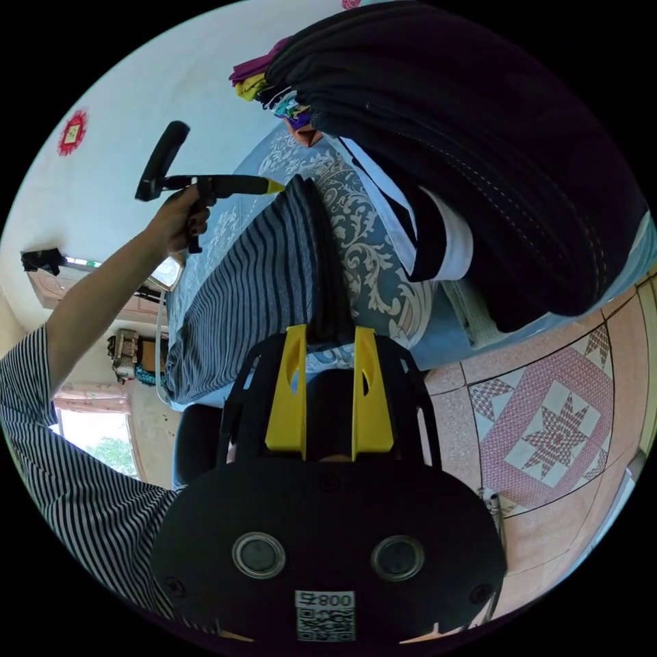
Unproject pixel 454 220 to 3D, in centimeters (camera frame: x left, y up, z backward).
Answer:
(-6.0, 5.6, -7.4)

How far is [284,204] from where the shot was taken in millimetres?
315

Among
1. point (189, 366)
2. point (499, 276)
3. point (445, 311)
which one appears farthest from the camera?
point (189, 366)

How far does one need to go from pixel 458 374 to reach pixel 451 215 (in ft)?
2.513

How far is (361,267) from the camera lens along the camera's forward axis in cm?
23.8

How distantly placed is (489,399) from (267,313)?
827 millimetres

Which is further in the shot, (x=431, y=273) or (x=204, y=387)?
(x=204, y=387)

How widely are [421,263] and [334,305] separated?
0.143 m

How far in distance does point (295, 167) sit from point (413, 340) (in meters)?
0.507

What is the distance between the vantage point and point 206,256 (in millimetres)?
744

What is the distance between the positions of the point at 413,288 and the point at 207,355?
0.579m

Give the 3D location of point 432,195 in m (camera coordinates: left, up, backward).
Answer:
(-0.054, 0.074, -0.079)

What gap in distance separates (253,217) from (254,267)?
0.246 m

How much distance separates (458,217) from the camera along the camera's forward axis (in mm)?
73

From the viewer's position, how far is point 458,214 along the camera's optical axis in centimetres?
7.4

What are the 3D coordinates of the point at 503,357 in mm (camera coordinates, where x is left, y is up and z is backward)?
(-662, -89, -562)

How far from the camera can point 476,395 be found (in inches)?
23.99

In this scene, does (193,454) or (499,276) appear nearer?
(499,276)

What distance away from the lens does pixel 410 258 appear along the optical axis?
0.121 meters

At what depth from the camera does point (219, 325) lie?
1.520ft

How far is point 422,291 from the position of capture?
7.34 inches

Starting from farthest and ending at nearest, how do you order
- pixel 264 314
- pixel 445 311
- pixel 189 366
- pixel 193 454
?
1. pixel 189 366
2. pixel 193 454
3. pixel 264 314
4. pixel 445 311

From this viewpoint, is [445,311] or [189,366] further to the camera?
[189,366]
